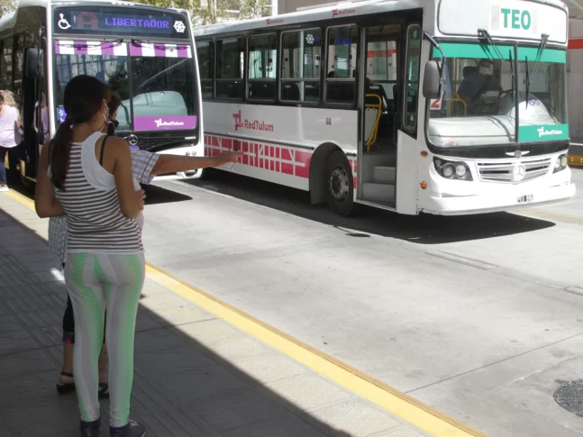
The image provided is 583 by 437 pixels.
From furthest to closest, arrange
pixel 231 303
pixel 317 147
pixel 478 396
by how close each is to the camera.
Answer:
pixel 317 147 > pixel 231 303 > pixel 478 396

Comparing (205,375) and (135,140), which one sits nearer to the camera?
(205,375)

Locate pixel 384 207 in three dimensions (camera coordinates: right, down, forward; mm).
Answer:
(1235, -144, 9929)

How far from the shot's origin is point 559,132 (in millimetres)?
9974

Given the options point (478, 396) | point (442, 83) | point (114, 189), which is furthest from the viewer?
point (442, 83)

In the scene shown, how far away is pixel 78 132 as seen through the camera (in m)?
3.57

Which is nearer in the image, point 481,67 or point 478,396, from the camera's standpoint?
point 478,396

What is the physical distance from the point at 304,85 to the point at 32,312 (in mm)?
6444

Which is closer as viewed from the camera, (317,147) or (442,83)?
(442,83)

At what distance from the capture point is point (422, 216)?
11.3 m

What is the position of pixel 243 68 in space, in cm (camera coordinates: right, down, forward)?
(-85, -267, 1331)

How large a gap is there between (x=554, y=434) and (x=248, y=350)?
6.96ft

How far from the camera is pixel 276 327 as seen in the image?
613cm

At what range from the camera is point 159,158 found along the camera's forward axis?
369cm

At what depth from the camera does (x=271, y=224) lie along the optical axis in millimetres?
10477

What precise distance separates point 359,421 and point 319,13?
810 cm

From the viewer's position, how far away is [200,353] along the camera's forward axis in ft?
17.3

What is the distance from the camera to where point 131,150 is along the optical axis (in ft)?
11.8

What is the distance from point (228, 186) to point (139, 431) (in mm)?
10654

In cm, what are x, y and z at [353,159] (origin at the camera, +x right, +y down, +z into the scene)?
(86, -81, 1038)

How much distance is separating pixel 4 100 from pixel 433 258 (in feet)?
26.1

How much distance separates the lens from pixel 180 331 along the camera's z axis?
5.73 metres

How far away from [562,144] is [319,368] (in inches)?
249
